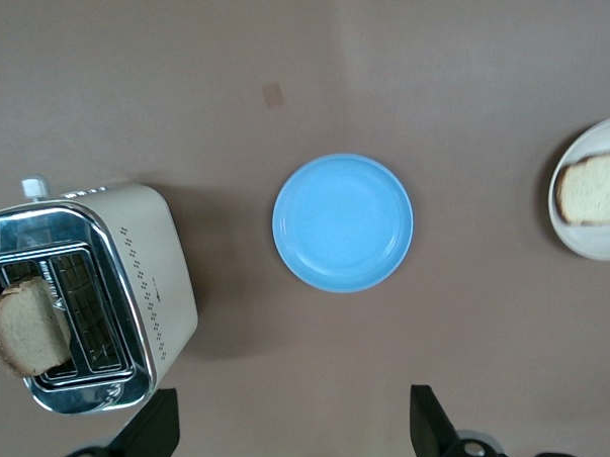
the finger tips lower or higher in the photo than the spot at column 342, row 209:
Lower.
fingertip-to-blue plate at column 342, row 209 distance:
16 inches.
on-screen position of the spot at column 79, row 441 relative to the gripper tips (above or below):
Below.
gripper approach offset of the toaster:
10 inches.
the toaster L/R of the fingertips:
Left.
